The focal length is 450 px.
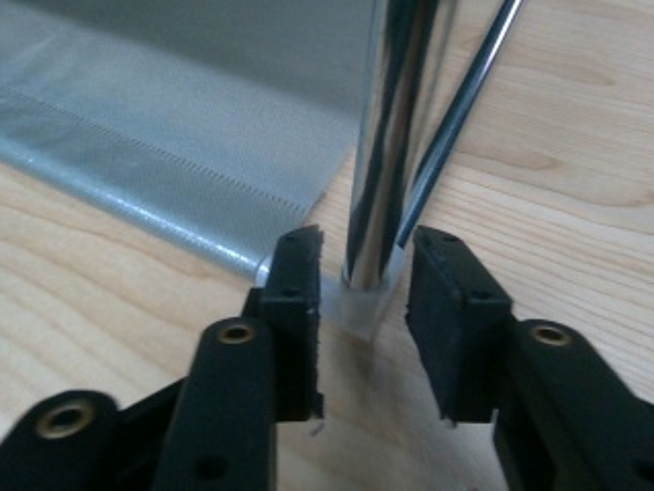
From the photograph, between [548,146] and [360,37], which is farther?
[360,37]

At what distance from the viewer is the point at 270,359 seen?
64mm

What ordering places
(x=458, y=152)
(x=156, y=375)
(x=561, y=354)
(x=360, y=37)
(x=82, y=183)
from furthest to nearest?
(x=360, y=37)
(x=458, y=152)
(x=82, y=183)
(x=156, y=375)
(x=561, y=354)

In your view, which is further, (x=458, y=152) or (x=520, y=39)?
(x=520, y=39)

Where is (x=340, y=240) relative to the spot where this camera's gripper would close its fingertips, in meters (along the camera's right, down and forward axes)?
(-0.003, -0.008, 0.028)

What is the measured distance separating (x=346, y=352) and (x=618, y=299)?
0.084 metres

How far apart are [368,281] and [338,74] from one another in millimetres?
115

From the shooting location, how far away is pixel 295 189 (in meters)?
0.148

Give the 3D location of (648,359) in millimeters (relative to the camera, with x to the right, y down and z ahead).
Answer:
(90, 32, 124)

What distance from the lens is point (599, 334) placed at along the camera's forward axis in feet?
0.419

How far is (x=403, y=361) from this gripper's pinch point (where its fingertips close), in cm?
3.0

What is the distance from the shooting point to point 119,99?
0.564 ft

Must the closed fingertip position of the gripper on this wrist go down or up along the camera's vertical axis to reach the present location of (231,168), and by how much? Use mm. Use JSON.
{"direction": "up", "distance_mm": 33}

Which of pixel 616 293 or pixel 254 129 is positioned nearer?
pixel 616 293

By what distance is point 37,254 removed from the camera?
0.453ft

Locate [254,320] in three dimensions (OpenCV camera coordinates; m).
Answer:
(-0.012, 0.012, 0.072)

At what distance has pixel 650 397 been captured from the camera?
11.8cm

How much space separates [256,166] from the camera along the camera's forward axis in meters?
0.154

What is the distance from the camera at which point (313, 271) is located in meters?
0.082

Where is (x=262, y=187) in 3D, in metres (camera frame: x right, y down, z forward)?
(-0.022, -0.019, 0.148)

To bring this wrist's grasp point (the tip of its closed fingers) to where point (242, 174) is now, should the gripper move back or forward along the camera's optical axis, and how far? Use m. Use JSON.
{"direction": "forward", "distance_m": 0.038}

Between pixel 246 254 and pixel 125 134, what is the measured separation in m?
0.072

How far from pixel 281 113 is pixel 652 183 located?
5.45 inches

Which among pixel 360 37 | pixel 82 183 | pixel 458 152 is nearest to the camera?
pixel 82 183

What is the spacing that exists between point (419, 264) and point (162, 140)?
11.1 centimetres

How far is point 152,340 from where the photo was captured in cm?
12.4
